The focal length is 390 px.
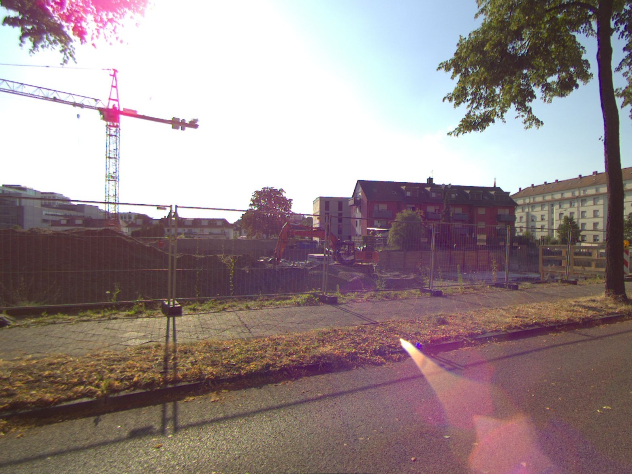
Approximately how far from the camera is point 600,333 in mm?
6484

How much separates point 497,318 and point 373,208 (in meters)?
66.9

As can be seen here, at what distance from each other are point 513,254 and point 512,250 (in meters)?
0.72

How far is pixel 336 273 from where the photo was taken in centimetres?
2367

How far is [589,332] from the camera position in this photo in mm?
6559

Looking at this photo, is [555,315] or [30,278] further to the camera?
[30,278]

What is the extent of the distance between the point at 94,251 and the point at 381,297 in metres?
11.6

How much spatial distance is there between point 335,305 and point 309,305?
56cm

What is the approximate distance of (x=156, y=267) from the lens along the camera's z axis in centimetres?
1650

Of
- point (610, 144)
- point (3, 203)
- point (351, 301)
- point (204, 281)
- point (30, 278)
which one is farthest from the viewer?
point (204, 281)

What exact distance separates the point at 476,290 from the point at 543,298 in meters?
1.81

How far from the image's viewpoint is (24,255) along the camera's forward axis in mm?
13787

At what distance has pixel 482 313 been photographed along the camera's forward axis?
24.7 feet

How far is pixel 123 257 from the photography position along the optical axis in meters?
15.8

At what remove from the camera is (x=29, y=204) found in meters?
6.71

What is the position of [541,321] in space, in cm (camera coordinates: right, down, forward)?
(423, 153, 709)

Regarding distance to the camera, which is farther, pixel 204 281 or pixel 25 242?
pixel 204 281

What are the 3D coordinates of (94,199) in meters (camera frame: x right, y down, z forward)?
(-3.90, -0.64, 7.08)

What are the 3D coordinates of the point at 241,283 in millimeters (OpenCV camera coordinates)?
(-3359, 2058, 17912)

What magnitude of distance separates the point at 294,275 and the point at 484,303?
15.7m

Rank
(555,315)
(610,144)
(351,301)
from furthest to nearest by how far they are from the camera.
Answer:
(610,144)
(351,301)
(555,315)

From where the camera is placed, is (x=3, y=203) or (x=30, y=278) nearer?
(x=3, y=203)

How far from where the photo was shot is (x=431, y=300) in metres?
9.10
